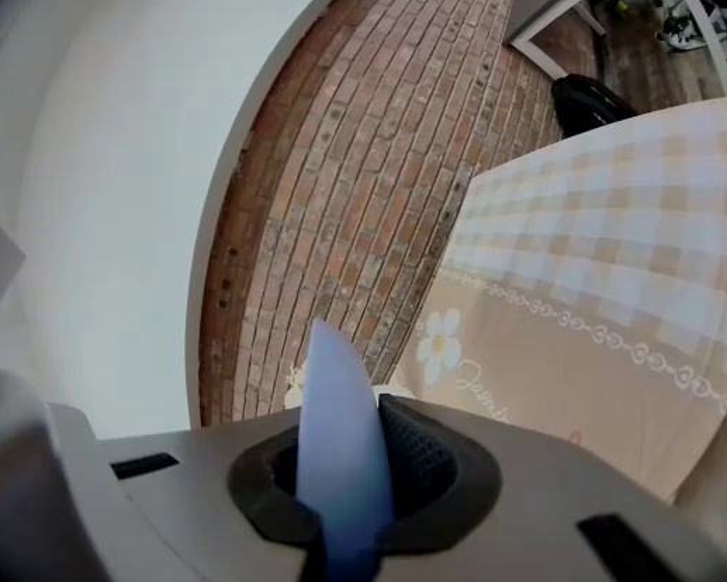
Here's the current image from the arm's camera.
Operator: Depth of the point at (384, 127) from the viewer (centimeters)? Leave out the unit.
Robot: 61.2
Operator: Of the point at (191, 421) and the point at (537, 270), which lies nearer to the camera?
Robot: point at (537, 270)
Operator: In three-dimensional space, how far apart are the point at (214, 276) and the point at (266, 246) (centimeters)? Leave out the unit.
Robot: 23.7
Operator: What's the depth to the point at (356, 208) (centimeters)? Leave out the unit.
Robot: 67.7
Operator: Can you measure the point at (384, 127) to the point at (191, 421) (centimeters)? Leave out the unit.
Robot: 142.8
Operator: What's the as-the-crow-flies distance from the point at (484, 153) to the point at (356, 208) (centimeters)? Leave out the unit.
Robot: 53.6
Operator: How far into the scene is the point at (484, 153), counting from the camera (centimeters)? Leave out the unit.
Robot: 65.1
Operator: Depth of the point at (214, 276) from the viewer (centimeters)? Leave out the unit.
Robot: 69.4
